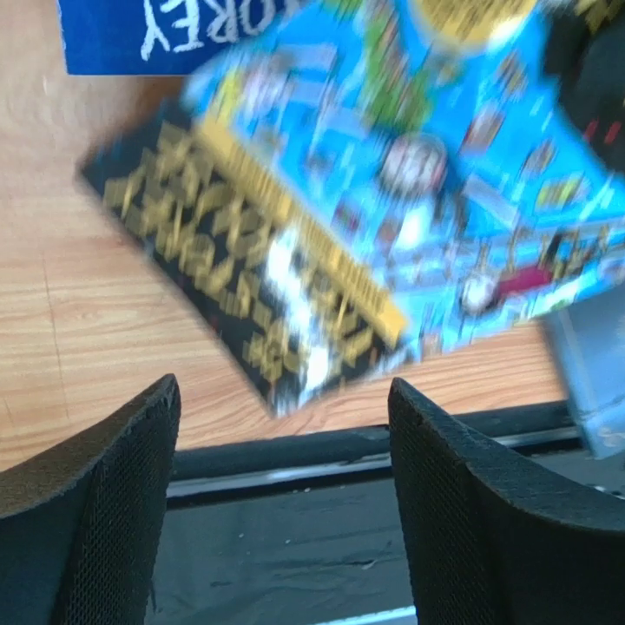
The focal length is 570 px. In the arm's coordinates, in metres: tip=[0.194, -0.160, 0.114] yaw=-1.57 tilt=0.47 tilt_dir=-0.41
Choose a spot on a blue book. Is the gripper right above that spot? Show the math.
Blue book: pixel (133, 37)
Going straight down, the gripper lands at: (256, 311)
Gap right in the image ~ -0.035 m
Gap up in the image ~ 0.085 m
Image right, in the arm's axes = (cos(yaw), sin(yaw)) = (cos(-1.57), sin(-1.57)) = (0.001, -1.000)
Image up, in the arm's axes = (-sin(yaw), cos(yaw)) = (1.000, 0.001)
Move = gap right * image right + gap up * image up = -0.035 * (0.001, -1.000) + 0.085 * (1.000, 0.001) = (0.085, 0.035) m
Target = tip + move = (0.194, -0.160) + (0.085, 0.035) = (0.279, -0.125) m
Length of the move = sqrt(0.085**2 + 0.035**2) = 0.092 m
Lined up (within 0.02 m)? 0.092 >= 0.02, so no
